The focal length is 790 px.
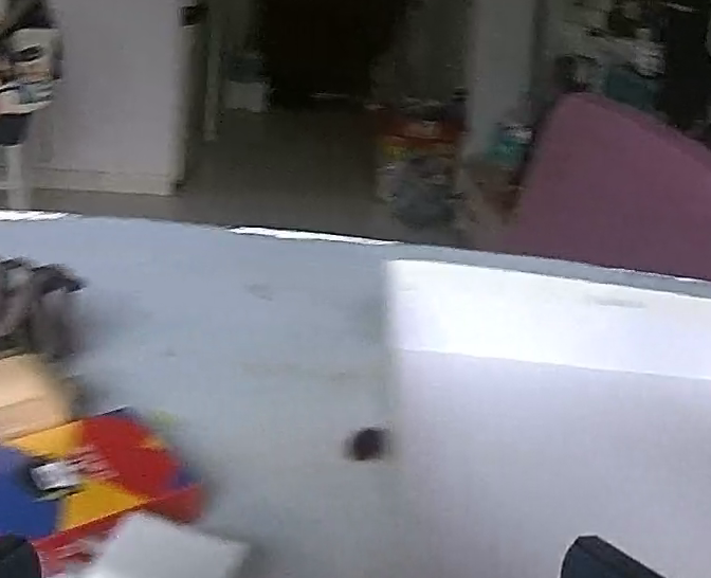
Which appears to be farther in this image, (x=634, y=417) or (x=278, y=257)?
(x=278, y=257)

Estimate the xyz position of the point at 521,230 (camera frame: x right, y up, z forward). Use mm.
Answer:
(298, 108, 1403)

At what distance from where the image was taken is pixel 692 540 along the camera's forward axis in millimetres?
303

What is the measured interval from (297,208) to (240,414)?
249.1 cm

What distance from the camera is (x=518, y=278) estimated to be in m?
0.41

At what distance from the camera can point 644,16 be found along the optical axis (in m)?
1.57

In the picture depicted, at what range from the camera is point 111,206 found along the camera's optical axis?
2.58m

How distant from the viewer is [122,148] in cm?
268.8

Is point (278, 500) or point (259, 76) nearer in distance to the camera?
point (278, 500)

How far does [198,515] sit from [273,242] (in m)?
0.28

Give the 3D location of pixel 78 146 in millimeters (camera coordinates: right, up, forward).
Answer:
(-974, 519, 2666)

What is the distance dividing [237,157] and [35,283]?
10.023ft

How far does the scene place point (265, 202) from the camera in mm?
2806

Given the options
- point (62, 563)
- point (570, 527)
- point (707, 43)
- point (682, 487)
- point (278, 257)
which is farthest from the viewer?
point (707, 43)

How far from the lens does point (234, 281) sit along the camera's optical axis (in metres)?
0.48

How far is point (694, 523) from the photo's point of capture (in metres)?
0.31

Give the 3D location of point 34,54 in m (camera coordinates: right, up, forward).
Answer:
(-0.818, 0.623, 1.871)

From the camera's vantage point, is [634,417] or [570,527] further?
[634,417]

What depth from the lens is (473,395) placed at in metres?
0.39

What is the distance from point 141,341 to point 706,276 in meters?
0.69

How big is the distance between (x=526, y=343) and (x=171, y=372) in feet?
0.62

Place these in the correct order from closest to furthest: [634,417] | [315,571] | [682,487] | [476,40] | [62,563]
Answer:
[62,563] → [315,571] → [682,487] → [634,417] → [476,40]

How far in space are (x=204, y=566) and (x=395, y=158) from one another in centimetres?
270.0
